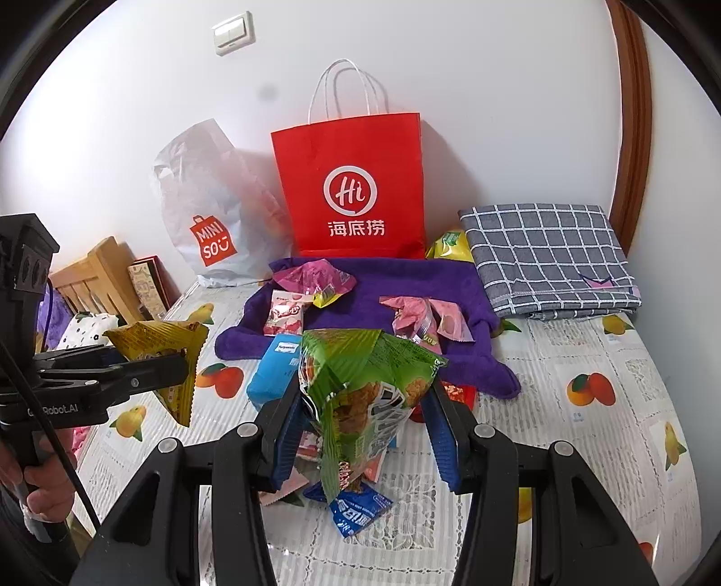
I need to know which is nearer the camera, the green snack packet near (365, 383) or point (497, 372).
green snack packet near (365, 383)
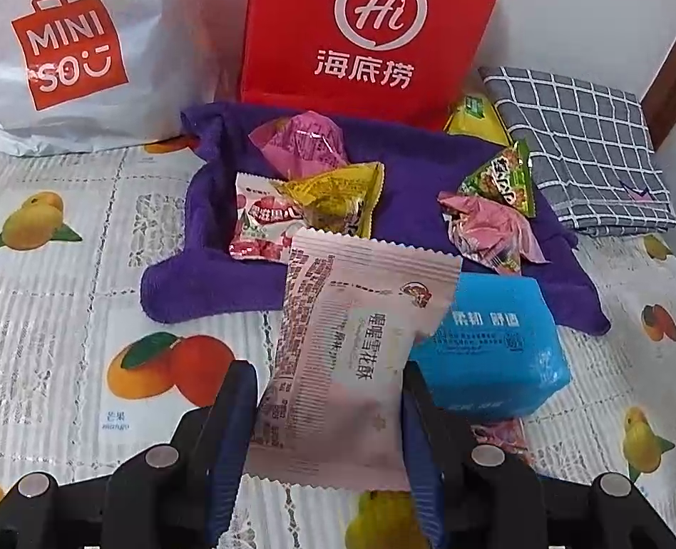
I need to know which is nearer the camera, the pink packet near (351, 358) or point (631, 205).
pink packet near (351, 358)
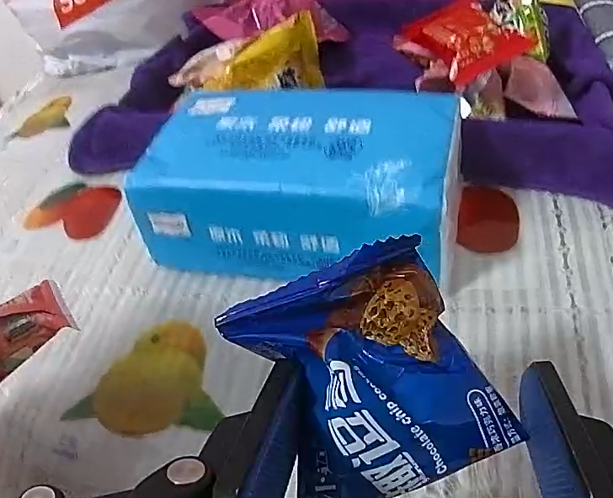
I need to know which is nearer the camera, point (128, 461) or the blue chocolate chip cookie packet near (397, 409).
blue chocolate chip cookie packet near (397, 409)
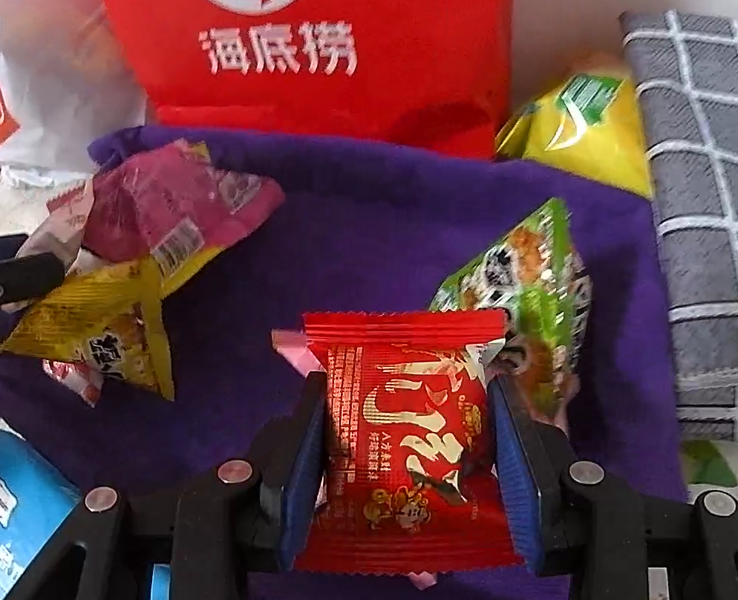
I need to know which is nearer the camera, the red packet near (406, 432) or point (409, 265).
red packet near (406, 432)
